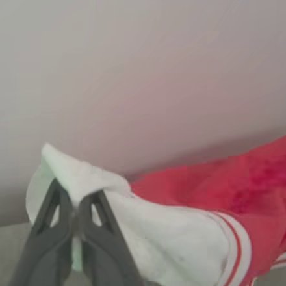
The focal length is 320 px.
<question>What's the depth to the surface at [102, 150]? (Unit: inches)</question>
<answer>About 12.4 inches.</answer>
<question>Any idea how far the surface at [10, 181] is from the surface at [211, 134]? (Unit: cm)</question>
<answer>About 21.1 centimeters.</answer>
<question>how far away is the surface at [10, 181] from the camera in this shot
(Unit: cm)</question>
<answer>About 30.2 centimeters.</answer>
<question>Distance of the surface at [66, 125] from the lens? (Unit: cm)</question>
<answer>About 29.2 centimeters.</answer>
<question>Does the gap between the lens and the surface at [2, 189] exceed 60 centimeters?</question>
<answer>No.</answer>
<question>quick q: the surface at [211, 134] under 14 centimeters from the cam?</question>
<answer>No.</answer>
